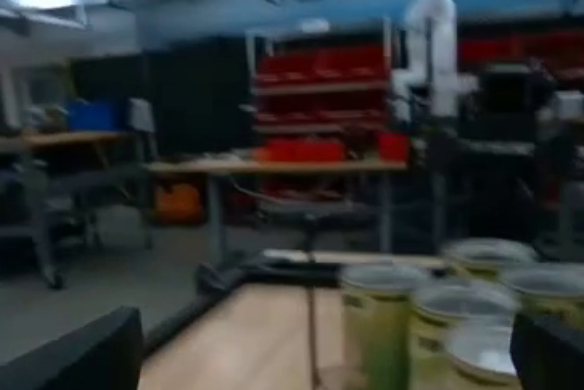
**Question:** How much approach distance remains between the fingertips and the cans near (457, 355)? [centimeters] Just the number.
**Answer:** 12.9

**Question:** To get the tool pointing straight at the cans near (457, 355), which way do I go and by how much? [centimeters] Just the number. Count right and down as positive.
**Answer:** +7.1, +8.3

